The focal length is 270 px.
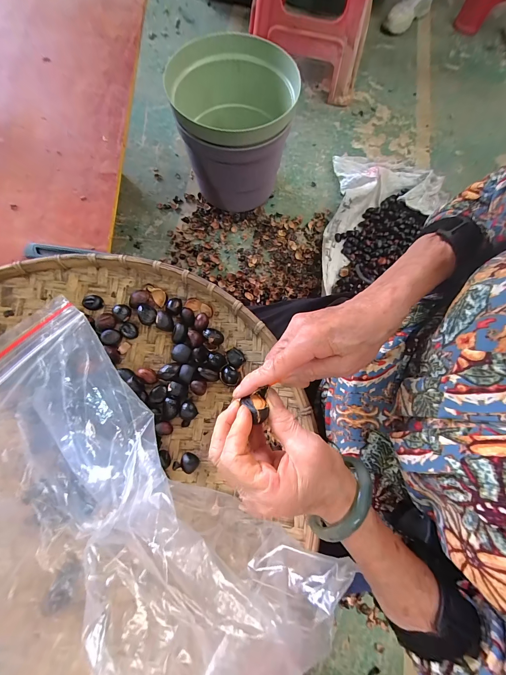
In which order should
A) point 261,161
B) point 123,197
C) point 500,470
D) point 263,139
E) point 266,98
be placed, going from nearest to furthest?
point 500,470 < point 263,139 < point 261,161 < point 266,98 < point 123,197

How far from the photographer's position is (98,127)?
459 mm

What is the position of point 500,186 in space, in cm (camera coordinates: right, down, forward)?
(21.9, -13.3, 24.2)

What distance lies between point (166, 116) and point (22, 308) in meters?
0.938

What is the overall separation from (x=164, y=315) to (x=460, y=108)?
54.52 inches

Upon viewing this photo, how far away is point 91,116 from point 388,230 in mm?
784

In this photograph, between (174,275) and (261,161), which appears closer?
(174,275)

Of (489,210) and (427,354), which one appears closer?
(427,354)

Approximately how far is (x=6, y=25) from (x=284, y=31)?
0.797 meters

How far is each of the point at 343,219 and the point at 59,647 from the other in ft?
3.180

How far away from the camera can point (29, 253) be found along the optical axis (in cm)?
39.6

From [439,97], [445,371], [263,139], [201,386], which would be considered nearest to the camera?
[445,371]

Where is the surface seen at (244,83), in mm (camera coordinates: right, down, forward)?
(-24, -715, 771)

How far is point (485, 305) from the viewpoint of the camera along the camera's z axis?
0.183 meters

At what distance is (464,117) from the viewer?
1.016 m

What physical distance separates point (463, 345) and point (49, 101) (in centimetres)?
69.3

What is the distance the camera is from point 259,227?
85.3 centimetres

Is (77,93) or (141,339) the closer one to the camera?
(141,339)

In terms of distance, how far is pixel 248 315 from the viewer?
0.344 meters

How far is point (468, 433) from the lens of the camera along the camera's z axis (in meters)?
0.173

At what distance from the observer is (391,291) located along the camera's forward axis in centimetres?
22.9

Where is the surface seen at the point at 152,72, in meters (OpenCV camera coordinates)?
(-0.367, -0.971, 1.001)

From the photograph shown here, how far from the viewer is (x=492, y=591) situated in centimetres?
16.0
